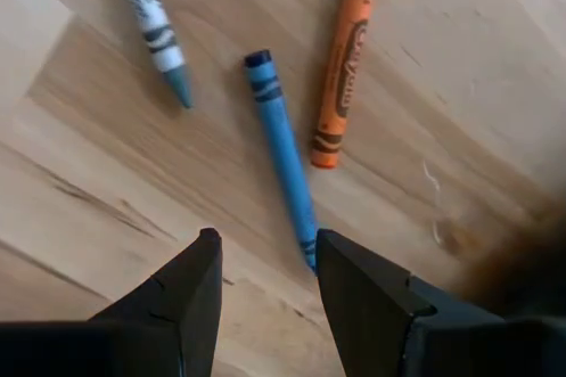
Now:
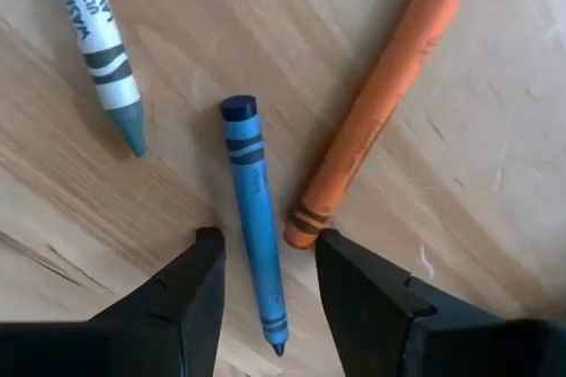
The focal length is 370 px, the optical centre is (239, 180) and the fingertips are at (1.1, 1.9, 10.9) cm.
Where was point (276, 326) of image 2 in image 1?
[312, 246]
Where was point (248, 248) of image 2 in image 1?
[279, 174]
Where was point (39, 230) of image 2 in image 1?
[115, 187]
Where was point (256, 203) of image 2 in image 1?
[282, 132]
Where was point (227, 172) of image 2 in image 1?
[254, 113]
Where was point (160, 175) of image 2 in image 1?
[202, 126]
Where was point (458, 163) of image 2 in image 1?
[435, 81]
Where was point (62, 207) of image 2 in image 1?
[130, 165]
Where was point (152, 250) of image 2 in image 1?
[202, 193]
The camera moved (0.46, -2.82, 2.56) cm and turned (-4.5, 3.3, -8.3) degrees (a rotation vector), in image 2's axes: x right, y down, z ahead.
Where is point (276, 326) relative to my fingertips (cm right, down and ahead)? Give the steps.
Match in image 1: (312, 246)
Lens distortion: small
Without the rotation = (312, 246) rotated by (4.5, -3.3, 8.3) degrees = (281, 224)
Shift in y = 224 - 326 = -102 px
Pixels from centre = 224 - 180 = 44 px
Depth = (focal length · move down - pixels from centre · move ahead) / shift = (370 · (-2.82) - 44 · 2.56) / (-102) = (-1043.4 - 112.64) / (-102) = -1156.04 / (-102) = 11.3 cm
Right of the camera = (x - centre x) · depth / focal length = (276 - 239) · 11.3 / 370 = 1.1 cm
Down from the camera = (y - centre y) · depth / focal length = (326 - 180) · 11.3 / 370 = 4.5 cm
Offset = (right, down, depth) - fingertips = (1.1, 4.5, 11.3) - (1.1, 1.9, 10.9) = (0.0, 2.6, 0.4) cm
Between the fingers? no
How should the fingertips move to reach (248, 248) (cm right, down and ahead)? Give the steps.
Match in image 1: (279, 174)
Lens distortion: small
Without the rotation = (279, 174) rotated by (4.5, -3.3, 8.3) degrees = (260, 149)
Shift in y = 149 - 248 = -99 px
Pixels from centre = 149 - 180 = -31 px
Depth = (focal length · move down - pixels from centre · move ahead) / shift = (370 · (-2.82) - (-31) · 2.56) / (-99) = (-1043.4 - (-79.36)) / (-99) = -964.04 / (-99) = 9.7 cm
Right of the camera = (x - centre x) · depth / focal length = (248 - 239) · 9.7 / 370 = 0.2 cm
Down from the camera = (y - centre y) · depth / focal length = (248 - 180) · 9.7 / 370 = 1.8 cm
Offset = (right, down, depth) - fingertips = (0.2, 1.8, 9.7) - (1.1, 1.9, 10.9) = (-0.9, -0.1, -1.2) cm
Between the fingers? yes
